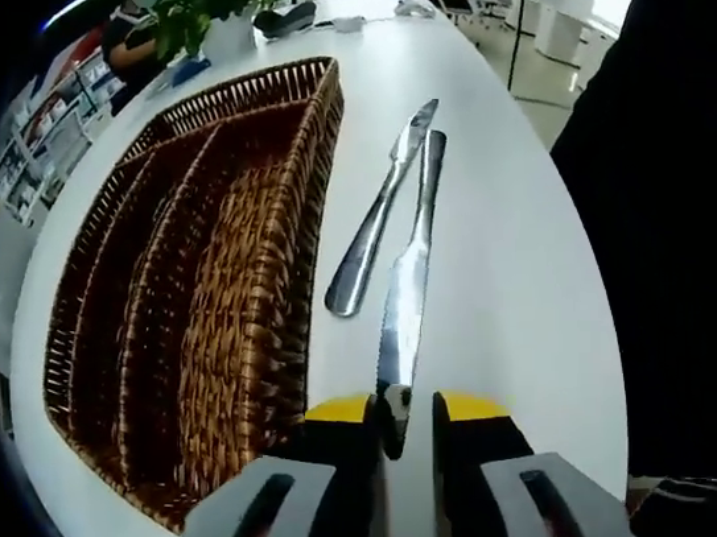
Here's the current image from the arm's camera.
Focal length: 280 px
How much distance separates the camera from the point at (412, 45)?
13.3 in

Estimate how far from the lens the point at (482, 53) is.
75.1 in

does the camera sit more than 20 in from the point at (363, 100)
No

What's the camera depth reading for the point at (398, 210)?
6.8 in

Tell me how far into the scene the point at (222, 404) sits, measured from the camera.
4.9 in

